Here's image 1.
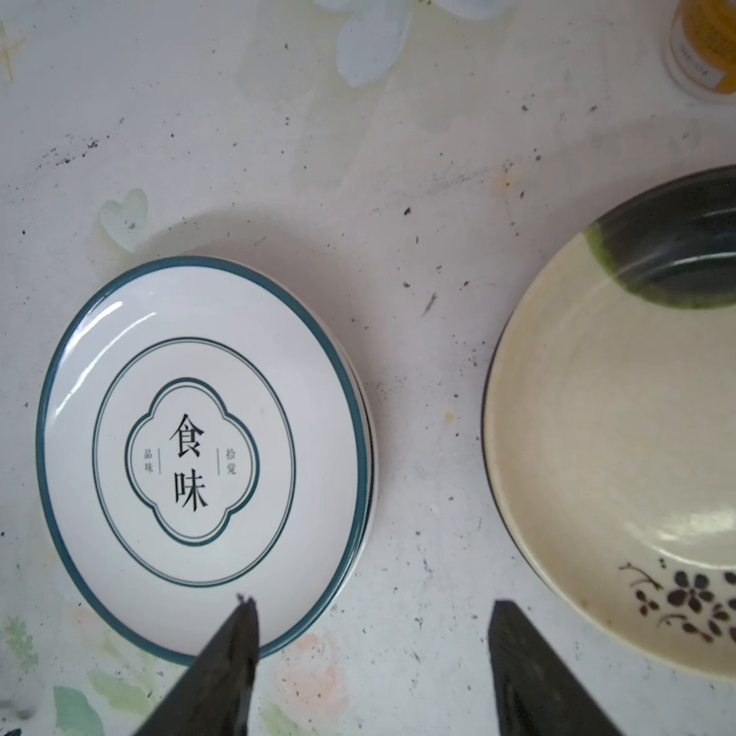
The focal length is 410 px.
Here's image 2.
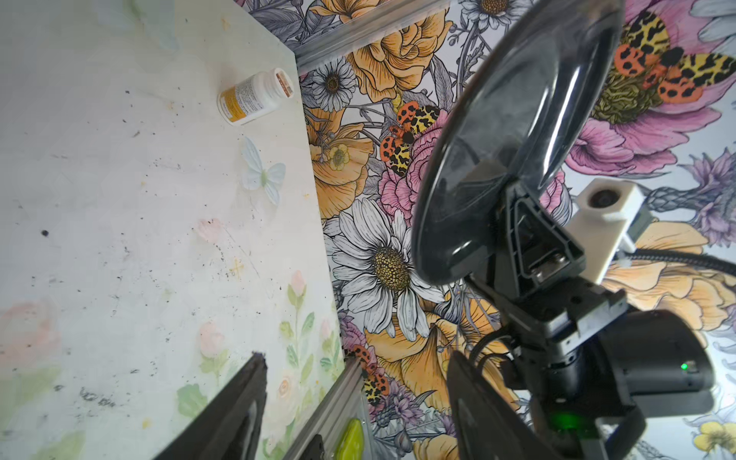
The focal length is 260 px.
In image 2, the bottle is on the left.
